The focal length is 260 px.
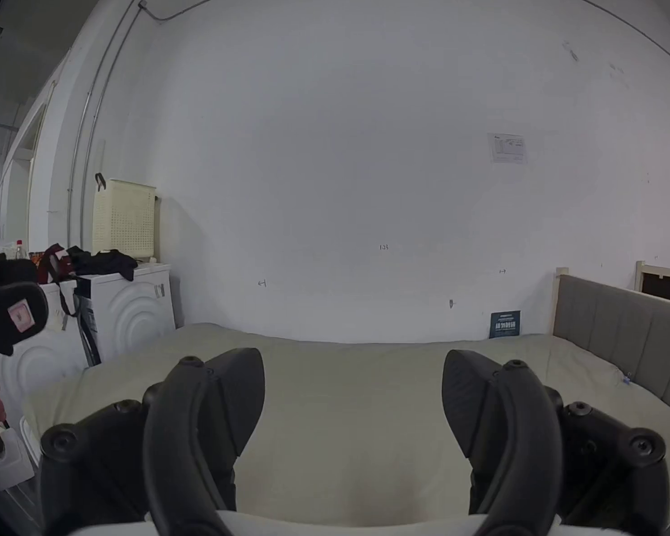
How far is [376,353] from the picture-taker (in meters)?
1.10

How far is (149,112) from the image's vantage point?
4.692ft

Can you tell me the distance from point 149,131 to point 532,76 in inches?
105.34

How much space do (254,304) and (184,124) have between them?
1.29 meters

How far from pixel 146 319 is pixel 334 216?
1.17 metres

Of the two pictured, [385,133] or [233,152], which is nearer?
[385,133]

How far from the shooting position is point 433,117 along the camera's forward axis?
1.09m

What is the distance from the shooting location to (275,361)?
1029mm

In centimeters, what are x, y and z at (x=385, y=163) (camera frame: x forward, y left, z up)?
(116.6, -24.4, 51.0)

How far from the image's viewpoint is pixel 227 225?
1372mm

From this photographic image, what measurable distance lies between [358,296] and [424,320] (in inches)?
13.78

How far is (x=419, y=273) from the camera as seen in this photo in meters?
1.20

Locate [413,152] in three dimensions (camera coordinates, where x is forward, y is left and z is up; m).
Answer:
(1.131, -0.385, 0.566)

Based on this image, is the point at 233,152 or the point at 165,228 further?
the point at 165,228

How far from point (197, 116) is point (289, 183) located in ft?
2.88

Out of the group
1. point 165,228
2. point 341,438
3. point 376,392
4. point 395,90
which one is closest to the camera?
point 341,438

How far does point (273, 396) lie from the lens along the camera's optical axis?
77.1 cm

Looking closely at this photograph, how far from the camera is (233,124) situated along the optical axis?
1299 millimetres

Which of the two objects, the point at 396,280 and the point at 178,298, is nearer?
the point at 396,280

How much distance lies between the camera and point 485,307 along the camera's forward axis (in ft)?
3.76

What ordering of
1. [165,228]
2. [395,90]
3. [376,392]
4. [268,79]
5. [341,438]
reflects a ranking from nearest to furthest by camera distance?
[341,438] → [376,392] → [395,90] → [268,79] → [165,228]

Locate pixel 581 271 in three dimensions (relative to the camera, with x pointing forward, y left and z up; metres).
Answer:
(0.995, -1.381, -0.068)

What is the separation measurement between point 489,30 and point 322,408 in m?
2.14
